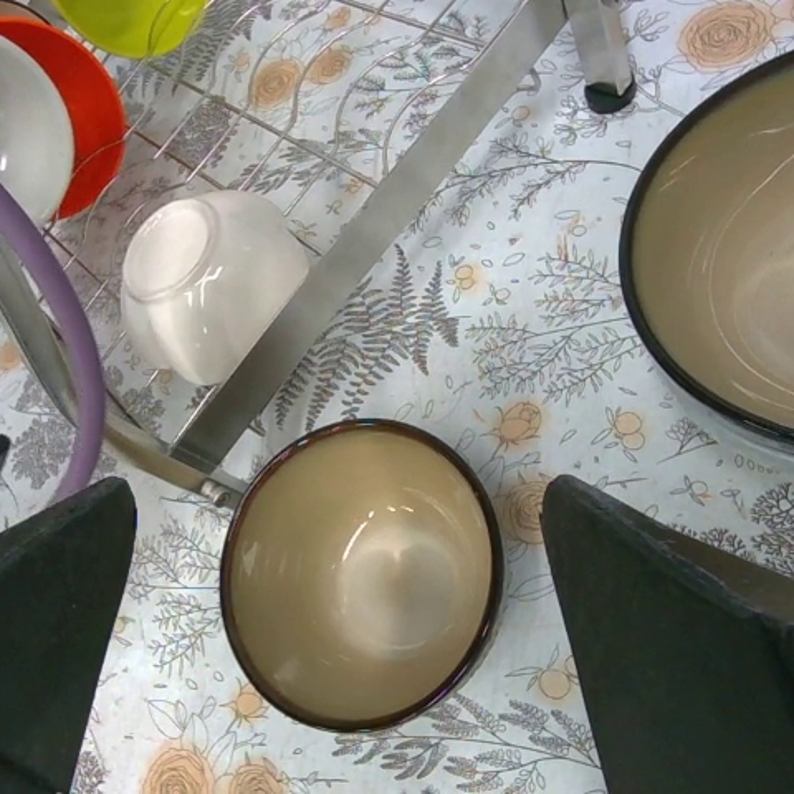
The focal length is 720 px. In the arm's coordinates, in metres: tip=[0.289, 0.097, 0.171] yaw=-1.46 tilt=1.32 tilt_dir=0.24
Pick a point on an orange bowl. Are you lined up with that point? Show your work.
Orange bowl: at (68, 62)
Where the gripper would land if lowered straight down: (487, 575)
Offset right in the image ≈ -0.207 m
Offset up in the image ≈ 0.302 m
Image right, in the arm's axes = (cos(yaw), sin(yaw)) = (cos(-1.46), sin(-1.46)) = (0.111, -0.994)
Image up, in the arm's axes = (-sin(yaw), cos(yaw)) = (0.994, 0.111)
Move = offset right × image right + offset up × image up = -0.207 × (0.111, -0.994) + 0.302 × (0.994, 0.111) = (0.277, 0.239) m
Target = tip + move = (0.289, 0.097) + (0.277, 0.239) = (0.566, 0.336) m
Length of the move = √(0.277² + 0.239²) = 0.366 m
Lined up (within 0.02 m)? 0.366 ≥ 0.02, so no
